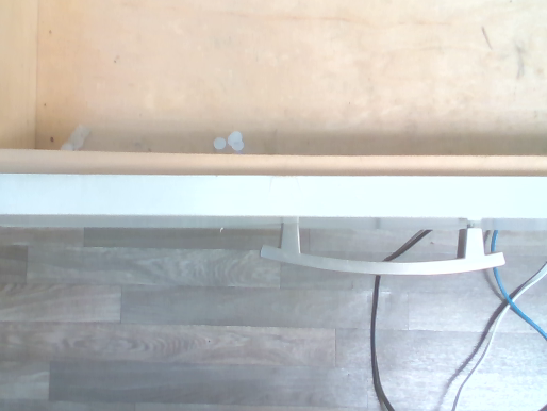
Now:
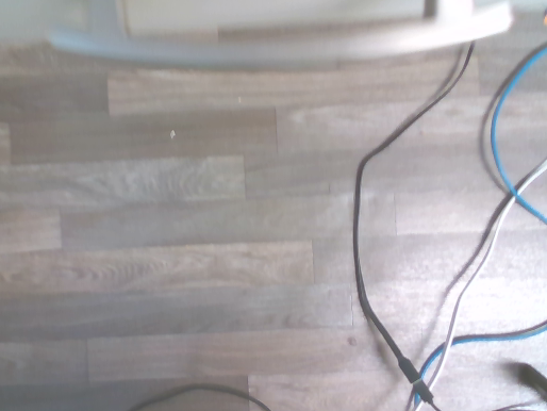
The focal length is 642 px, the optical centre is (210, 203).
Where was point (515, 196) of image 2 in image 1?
[510, 303]
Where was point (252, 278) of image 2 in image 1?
[282, 358]
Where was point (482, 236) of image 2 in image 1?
[481, 336]
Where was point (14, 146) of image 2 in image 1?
[87, 231]
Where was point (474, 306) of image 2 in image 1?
[472, 396]
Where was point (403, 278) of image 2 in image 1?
[413, 368]
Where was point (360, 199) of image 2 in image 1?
[378, 296]
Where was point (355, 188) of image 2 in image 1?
[374, 286]
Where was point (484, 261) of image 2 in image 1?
[482, 358]
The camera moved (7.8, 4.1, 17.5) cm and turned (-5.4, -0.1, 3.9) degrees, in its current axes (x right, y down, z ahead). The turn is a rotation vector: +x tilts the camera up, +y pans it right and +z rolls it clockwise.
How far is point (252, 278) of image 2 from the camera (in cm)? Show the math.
In image 1: (282, 358)
Lens distortion: small
Corrected for the turn = (282, 358) rotated by (5.4, 0.1, -3.9) degrees = (290, 290)
Disparity in x = 290 - 252 = 38 px
Pixels from centre = 290 - 210 = 80 px
Depth = (focal length · move right - pixels from centre · move ahead) / disparity = (642 · 7.8 - 80 · 17.5) / 38 = (5007.6 - 1400) / 38 = 3607.6 / 38 = 94.9 cm
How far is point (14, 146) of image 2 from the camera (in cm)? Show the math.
In image 1: (87, 231)
Lens distortion: small
Corrected for the turn = (87, 231) rotated by (5.4, 0.1, -3.9) degrees = (88, 179)
Disparity in x = 88 - 14 = 74 px
Pixels from centre = 88 - 210 = -122 px
Depth = (focal length · move right - pixels from centre · move ahead) / disparity = (642 · 7.8 - (-122) · 17.5) / 74 = (5007.6 - (-2135)) / 74 = 7142.6 / 74 = 96.5 cm
